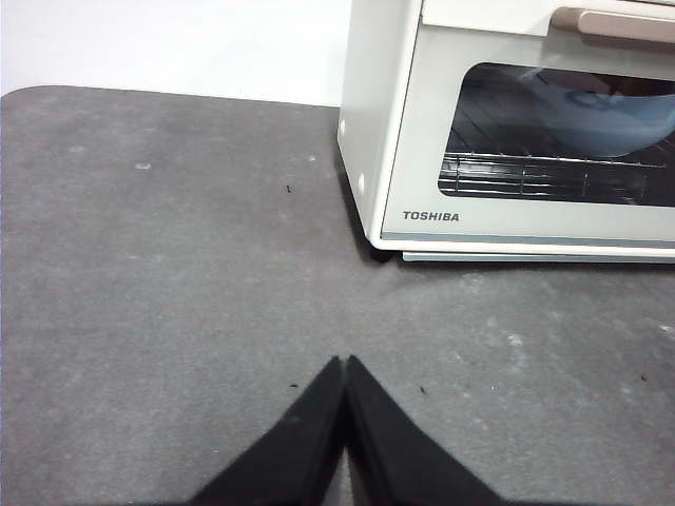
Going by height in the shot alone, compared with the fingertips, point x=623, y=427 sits lower.
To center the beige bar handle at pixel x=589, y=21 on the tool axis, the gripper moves 0.125 meters right and 0.096 meters up.
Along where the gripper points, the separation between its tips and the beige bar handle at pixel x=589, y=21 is 0.170 meters.
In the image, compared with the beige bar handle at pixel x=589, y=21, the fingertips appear lower.
